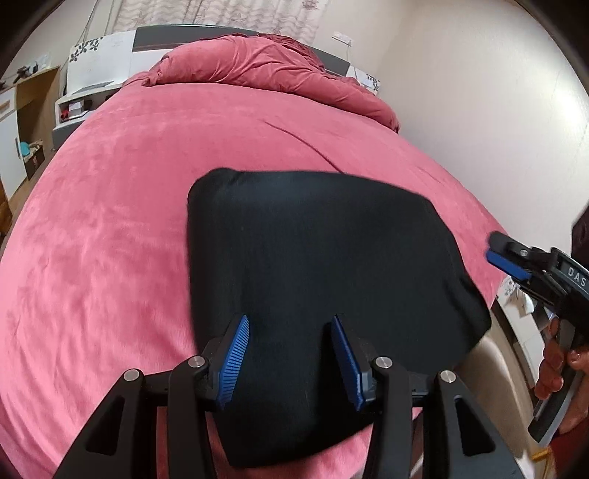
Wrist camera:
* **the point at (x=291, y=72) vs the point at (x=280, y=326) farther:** the point at (x=291, y=72)
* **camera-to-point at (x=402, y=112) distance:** 179.5 centimeters
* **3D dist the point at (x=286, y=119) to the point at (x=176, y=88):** 51.8 centimeters
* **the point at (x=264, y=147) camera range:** 36.2 centimeters
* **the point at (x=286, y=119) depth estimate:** 54.7 centimeters
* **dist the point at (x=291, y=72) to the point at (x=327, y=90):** 23.5 centimeters
